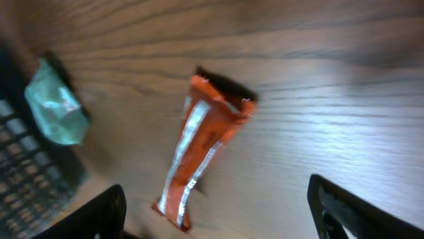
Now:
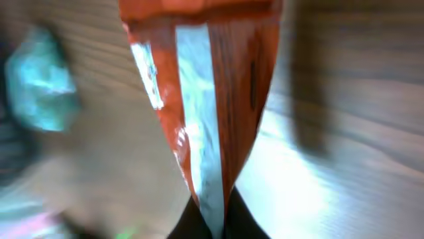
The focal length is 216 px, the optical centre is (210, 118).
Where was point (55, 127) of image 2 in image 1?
[70, 141]
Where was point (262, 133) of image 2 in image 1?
hidden
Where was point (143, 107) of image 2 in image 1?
[127, 101]
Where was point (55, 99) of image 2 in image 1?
[66, 117]
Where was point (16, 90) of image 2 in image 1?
[33, 115]
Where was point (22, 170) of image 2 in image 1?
[68, 190]
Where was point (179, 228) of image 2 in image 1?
on the gripper
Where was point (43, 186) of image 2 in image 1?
hidden
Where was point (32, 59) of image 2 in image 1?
[35, 84]
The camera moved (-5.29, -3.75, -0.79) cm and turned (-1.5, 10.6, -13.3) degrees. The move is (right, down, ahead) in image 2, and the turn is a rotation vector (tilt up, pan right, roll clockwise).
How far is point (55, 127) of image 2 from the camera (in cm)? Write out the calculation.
Match in image 1: (70, 141)
Lens distortion: small
With the camera's turn undone = (70, 141) rotated by (1.5, -10.6, 13.3) degrees = (4, 95)
Disparity in x = 4 - 55 = -51 px
Pixels from centre = 4 - 210 = -206 px
Depth = (focal length × move right - pixels from centre × move ahead) / disparity = (216 × (-5.29) - (-206) × (-0.79)) / (-51) = (-1142.64 - 162.74) / (-51) = -1305.38 / (-51) = 25.6 cm
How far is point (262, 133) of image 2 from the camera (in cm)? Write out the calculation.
Match in image 1: hidden, so can't triangulate
Depth ≈ 15.8 cm
